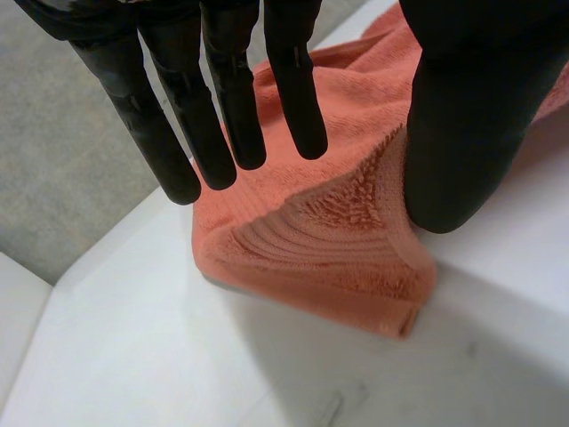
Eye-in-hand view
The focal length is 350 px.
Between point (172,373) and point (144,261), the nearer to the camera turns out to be point (172,373).
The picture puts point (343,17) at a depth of 68.9 centimetres.
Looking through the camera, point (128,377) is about 22.9 centimetres away.
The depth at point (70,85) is 53.9 centimetres.
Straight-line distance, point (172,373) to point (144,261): 18.9 centimetres.
